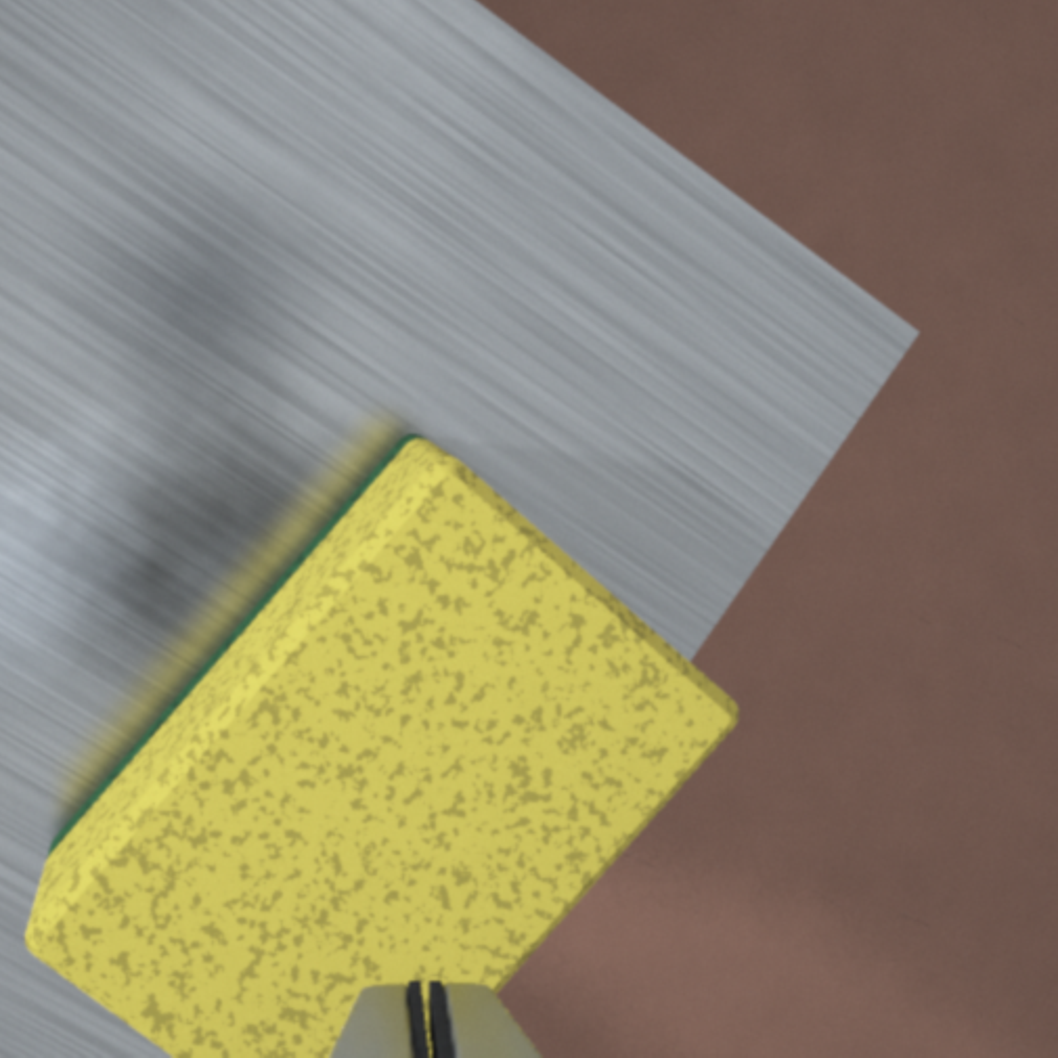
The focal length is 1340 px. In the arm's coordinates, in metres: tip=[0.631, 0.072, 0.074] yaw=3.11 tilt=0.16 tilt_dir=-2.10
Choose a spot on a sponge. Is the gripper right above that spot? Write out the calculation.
Sponge: at (373, 778)
Spot straight below the gripper: (360, 793)
Error right in the image ≈ 0.002 m
Error up in the image ≈ 0.002 m
Image right, in the arm's axes = (cos(yaw), sin(yaw)) = (cos(3.11), sin(3.11)) = (-1.000, 0.032)
Image up, in the arm's axes = (-sin(yaw), cos(yaw)) = (-0.032, -1.000)
Move = error right × image right + error up × image up = 0.002 × (-1.000, 0.032) + 0.002 × (-0.032, -1.000) = (-0.002, -0.002) m
Target = tip + move = (0.631, 0.072) + (-0.002, -0.002) = (0.629, 0.070) m
Length of the move = √((-0.002)² + (-0.002)²) = 0.003 m
Lined up (within 0.02 m)? 0.003 < 0.02, so yes
